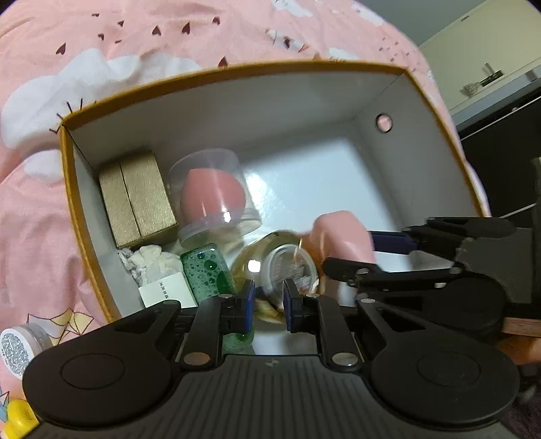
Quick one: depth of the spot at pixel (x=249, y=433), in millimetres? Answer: approximately 36 millimetres
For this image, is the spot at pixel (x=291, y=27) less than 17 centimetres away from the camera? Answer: no
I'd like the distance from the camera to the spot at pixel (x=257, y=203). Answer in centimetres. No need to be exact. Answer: approximately 23 centimetres
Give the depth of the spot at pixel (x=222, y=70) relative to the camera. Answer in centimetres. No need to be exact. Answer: approximately 12 centimetres
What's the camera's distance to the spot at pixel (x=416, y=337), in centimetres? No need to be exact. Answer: approximately 6 centimetres
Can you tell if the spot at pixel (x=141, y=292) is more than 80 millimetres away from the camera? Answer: yes
